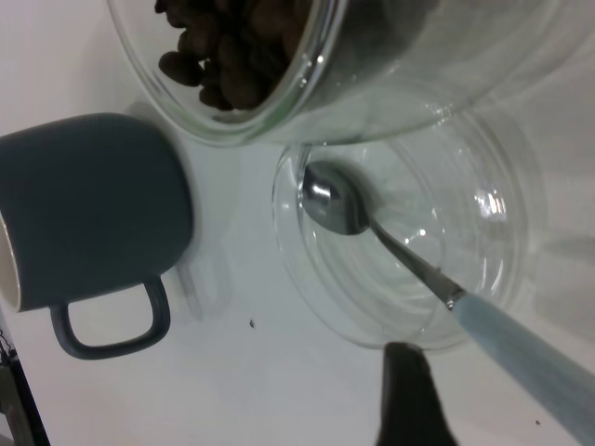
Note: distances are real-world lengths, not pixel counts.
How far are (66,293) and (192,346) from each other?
0.327 ft

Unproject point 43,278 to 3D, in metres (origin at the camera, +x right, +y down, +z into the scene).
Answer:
(-0.110, 0.022, 0.251)

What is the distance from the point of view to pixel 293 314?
25.1 cm

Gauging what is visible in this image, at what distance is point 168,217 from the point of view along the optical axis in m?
0.28

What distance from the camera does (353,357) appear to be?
22.7 centimetres

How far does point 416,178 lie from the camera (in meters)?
0.18

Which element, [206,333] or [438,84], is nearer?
[438,84]

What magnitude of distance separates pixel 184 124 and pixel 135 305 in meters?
0.30

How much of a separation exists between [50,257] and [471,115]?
186 mm

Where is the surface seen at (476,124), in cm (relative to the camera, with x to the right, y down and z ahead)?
(5.1, -2.9, 15.7)

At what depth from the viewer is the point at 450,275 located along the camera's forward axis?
7.01 inches

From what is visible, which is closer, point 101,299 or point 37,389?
point 101,299

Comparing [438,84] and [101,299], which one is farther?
[101,299]

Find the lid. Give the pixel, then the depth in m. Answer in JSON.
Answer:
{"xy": [410, 307], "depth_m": 0.195}

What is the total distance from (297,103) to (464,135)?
7.8cm

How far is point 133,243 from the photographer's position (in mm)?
274

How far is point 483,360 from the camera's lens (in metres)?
0.18

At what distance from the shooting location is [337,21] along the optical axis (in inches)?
3.42
